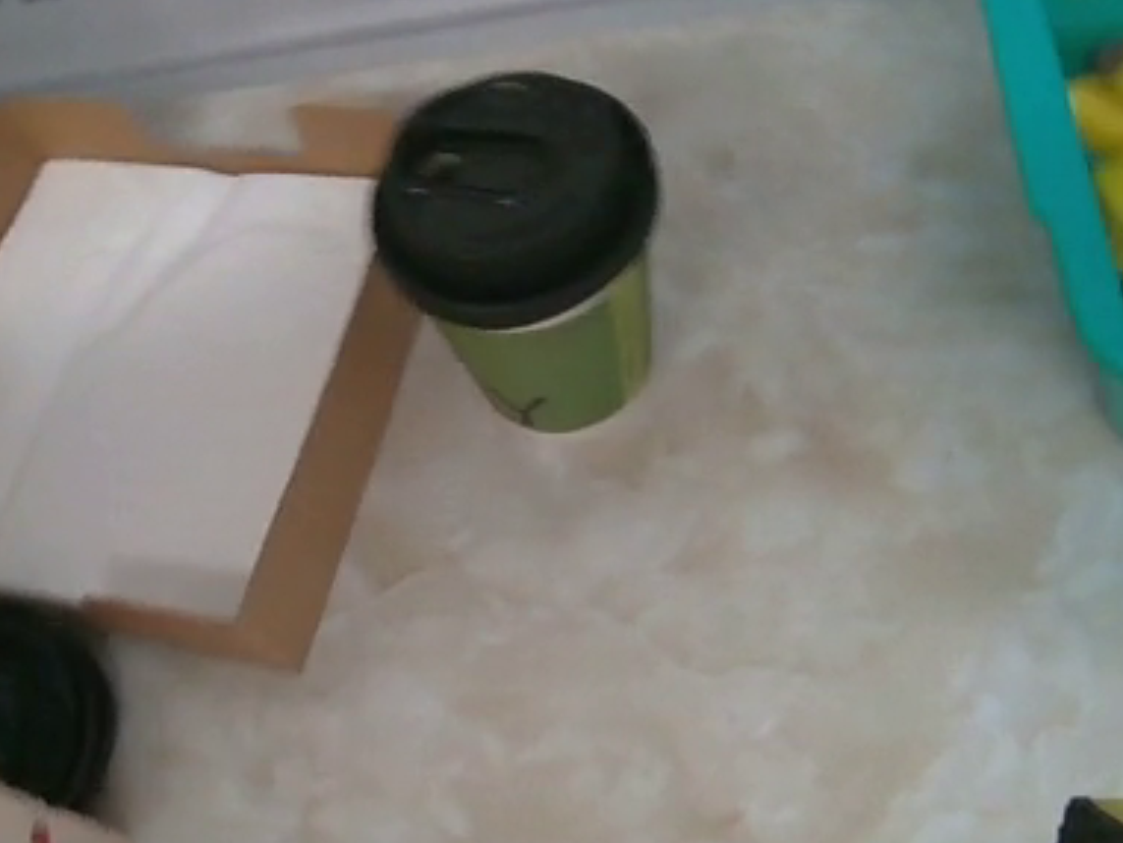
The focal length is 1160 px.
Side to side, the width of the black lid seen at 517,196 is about 8.3 cm.
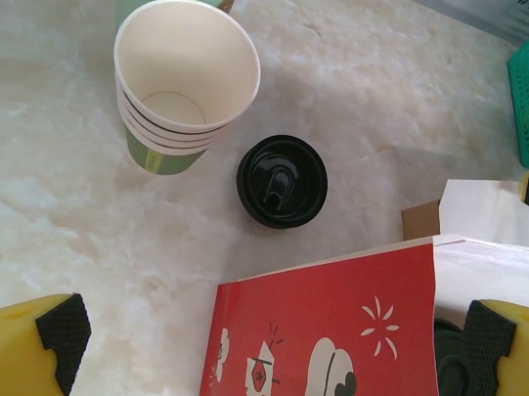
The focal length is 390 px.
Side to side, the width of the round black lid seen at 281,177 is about 8.9 cm.
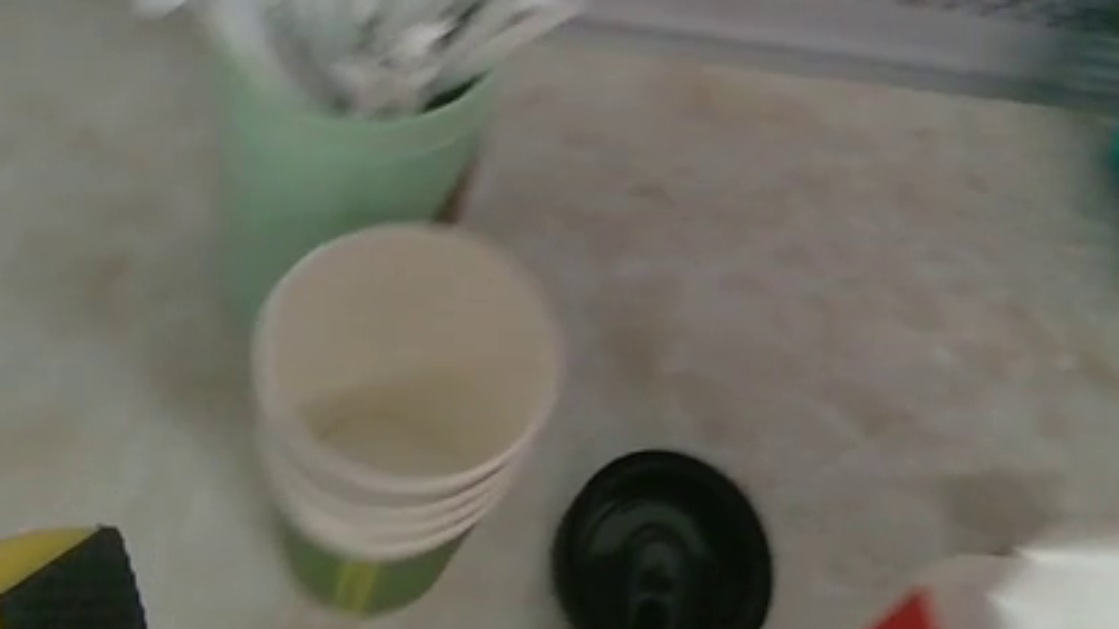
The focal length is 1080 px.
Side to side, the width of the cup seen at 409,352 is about 8.1 cm.
